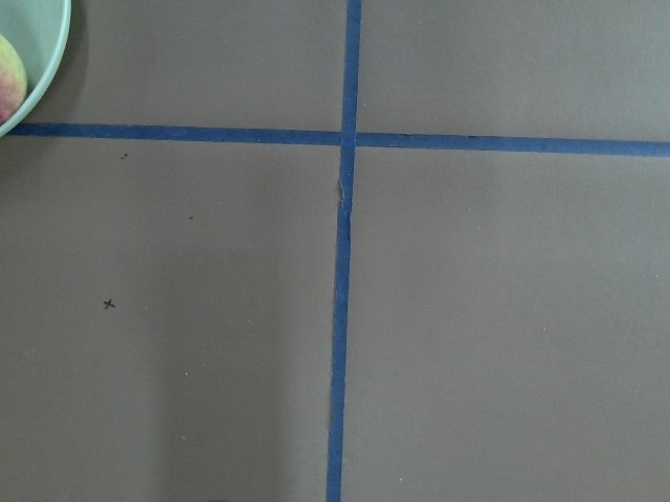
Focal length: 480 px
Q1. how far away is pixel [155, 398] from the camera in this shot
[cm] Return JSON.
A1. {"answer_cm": 34.6}

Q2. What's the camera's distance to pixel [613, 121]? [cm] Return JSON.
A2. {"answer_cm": 34.2}

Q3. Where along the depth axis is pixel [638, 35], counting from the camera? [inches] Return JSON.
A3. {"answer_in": 13.5}

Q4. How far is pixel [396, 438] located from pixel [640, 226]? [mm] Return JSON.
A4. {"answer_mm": 229}

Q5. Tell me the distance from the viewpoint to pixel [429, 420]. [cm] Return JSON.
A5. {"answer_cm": 34.2}

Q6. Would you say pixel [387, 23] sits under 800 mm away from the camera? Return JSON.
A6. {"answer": true}

